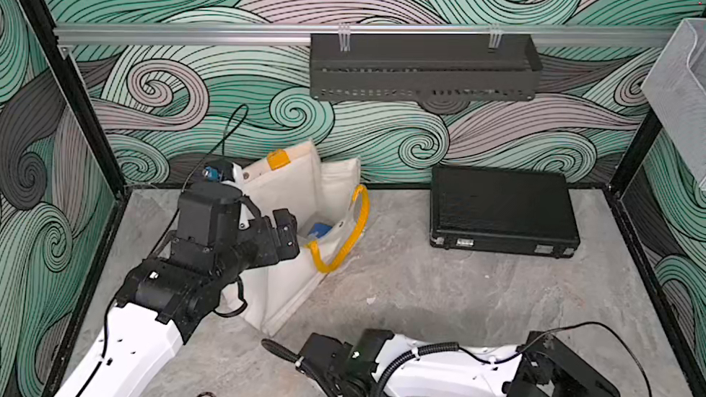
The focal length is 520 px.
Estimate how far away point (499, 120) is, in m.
1.154
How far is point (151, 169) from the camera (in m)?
1.249
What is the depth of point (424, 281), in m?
1.073
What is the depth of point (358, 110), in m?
1.123
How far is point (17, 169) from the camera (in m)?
0.907
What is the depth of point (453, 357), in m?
0.570
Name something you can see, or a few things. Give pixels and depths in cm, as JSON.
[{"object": "black ribbed hard case", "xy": [469, 198], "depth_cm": 113.1}]
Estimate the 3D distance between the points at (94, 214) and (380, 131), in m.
0.667
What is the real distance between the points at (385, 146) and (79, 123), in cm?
66.1
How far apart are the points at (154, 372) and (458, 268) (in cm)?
72.7
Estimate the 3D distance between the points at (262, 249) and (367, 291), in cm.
41.5
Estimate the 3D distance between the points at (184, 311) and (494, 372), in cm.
31.4
